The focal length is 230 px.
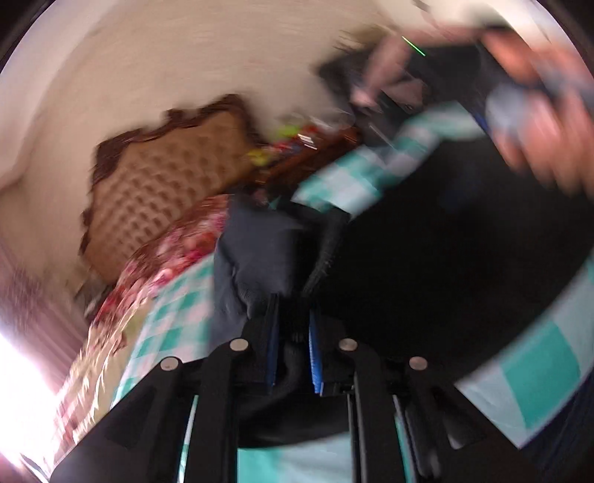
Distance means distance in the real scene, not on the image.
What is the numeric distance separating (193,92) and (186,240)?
1.084 meters

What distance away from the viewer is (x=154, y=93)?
1144mm

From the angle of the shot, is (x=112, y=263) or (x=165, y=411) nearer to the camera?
(x=165, y=411)

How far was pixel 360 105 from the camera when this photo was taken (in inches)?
41.47

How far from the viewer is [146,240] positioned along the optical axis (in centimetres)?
157.7

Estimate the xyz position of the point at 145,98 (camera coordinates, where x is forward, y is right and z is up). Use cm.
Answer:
(114.4, -109.4, 105.3)

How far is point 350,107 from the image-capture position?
1087 millimetres

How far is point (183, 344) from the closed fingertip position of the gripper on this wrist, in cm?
23.8

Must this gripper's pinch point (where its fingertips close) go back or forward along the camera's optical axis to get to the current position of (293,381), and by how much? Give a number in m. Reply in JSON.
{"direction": "back", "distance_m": 0.021}

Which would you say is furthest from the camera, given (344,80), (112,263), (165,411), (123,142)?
(112,263)

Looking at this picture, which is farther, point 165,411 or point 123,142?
point 123,142

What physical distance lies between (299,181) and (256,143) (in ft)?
1.604

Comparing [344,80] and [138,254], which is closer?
[344,80]

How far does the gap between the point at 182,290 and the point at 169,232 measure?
1.046 meters

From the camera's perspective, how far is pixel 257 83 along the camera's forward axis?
1.227 meters

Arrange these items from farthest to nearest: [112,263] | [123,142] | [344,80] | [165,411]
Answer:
[112,263] > [123,142] > [344,80] > [165,411]

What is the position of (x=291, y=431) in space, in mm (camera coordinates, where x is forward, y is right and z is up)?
(110, -3, -119)

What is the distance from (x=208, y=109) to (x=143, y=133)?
0.529 metres

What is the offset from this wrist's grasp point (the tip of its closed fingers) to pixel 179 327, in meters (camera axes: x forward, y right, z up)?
(0.190, -0.190, -0.102)

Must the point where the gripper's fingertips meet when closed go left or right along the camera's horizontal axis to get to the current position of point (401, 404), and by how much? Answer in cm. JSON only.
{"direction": "right", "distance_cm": 3.4}

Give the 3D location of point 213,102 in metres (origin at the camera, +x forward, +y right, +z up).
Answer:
(1.257, -0.558, 0.949)

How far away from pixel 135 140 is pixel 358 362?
6.047ft

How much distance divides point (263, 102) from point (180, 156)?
0.660 meters

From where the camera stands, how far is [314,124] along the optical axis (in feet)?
4.014

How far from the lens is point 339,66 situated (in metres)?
1.000

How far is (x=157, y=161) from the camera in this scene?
1.325 m

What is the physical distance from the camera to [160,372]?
0.060 m
